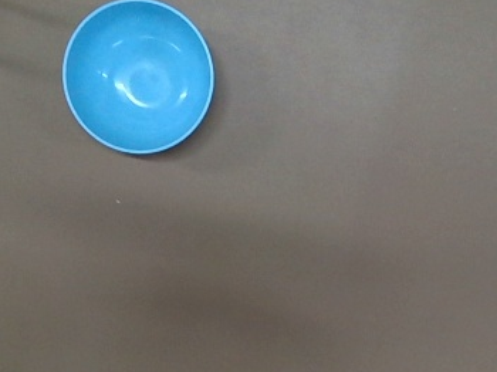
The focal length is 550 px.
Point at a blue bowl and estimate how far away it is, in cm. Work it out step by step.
Pixel: (137, 67)
Endpoints: (83, 21), (192, 129)
Apparent span = √((192 - 83)² + (129 - 21)²) = 153 px
Actual span ≈ 13.2 cm
Depth = focal length × actual span / apparent span = 550 × 13.2 / 153 = 47.5 cm
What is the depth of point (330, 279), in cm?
56.3
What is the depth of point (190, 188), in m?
0.551
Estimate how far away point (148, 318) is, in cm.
57.4
